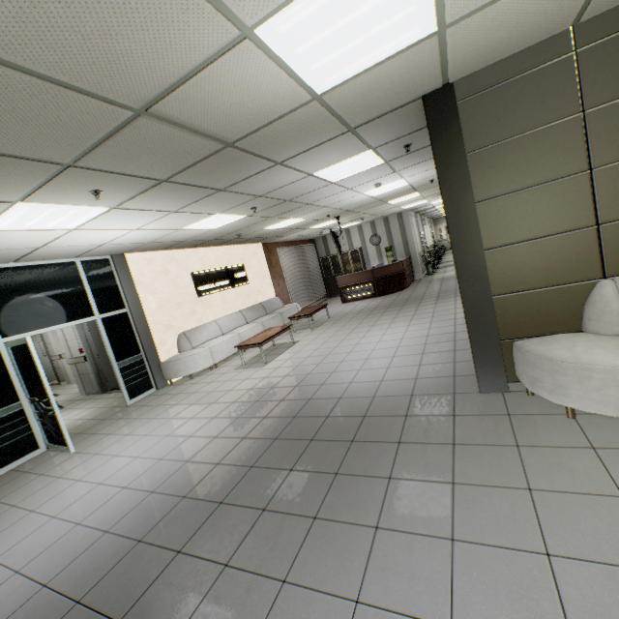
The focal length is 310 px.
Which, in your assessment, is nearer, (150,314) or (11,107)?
(11,107)

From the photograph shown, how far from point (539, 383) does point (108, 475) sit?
5.06 metres

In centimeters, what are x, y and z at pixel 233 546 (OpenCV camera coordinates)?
(-58, 182, 237)

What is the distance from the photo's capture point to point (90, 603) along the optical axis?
2.22 meters

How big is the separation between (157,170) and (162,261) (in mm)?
5344

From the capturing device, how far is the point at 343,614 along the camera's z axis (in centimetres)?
173

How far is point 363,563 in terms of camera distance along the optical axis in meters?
1.99

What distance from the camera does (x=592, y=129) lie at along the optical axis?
272 cm

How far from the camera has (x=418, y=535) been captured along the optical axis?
6.82 ft

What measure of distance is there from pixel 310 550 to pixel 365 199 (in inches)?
317

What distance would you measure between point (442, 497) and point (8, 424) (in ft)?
21.5

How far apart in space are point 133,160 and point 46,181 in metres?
0.84

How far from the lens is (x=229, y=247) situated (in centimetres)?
1057

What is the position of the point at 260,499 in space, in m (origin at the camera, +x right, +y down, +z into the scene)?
(-0.44, 1.72, 2.81)

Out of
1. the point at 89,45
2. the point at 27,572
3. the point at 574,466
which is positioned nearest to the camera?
the point at 89,45

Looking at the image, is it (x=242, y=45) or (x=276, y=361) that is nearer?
(x=242, y=45)

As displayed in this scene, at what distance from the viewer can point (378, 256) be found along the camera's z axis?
15.6 meters

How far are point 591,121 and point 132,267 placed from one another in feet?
26.7

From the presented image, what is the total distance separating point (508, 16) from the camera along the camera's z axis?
2.25 m

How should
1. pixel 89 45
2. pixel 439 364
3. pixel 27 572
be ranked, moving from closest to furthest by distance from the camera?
pixel 89 45 → pixel 27 572 → pixel 439 364

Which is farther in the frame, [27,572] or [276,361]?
[276,361]

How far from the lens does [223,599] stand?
199 centimetres

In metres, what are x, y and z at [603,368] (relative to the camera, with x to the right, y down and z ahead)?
(2.32, 0.46, 2.45)
